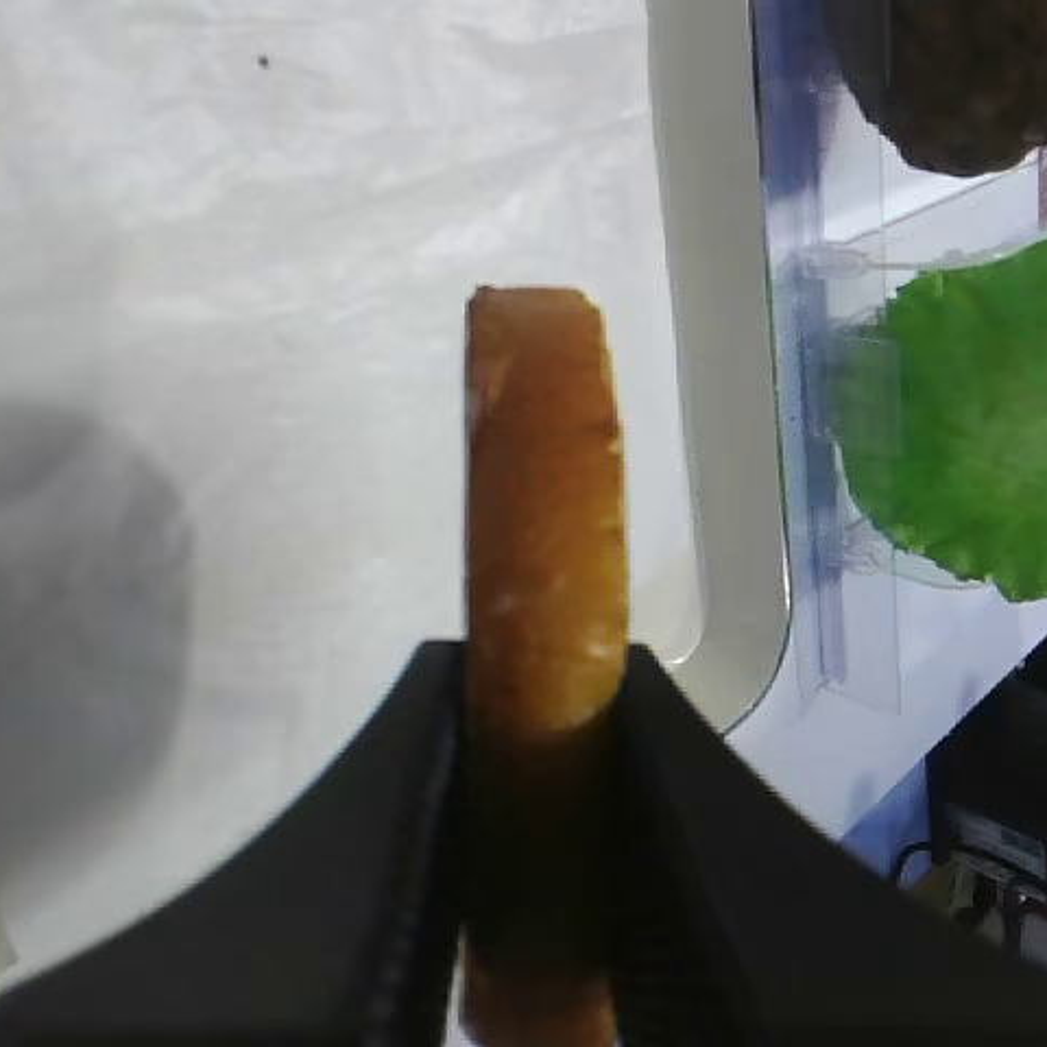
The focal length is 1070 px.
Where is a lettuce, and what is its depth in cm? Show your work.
Pixel: (1032, 404)
Endpoints: (1030, 247), (1030, 598)
Apparent span = 598 - 247 = 351 px
Physical span ≈ 10.9 cm
Distance from the camera = focal length × physical span / apparent span = 1070 × 10.9 / 351 = 33.2 cm
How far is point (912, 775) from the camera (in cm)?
50.3
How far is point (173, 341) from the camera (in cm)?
20.7
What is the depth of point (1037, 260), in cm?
31.4
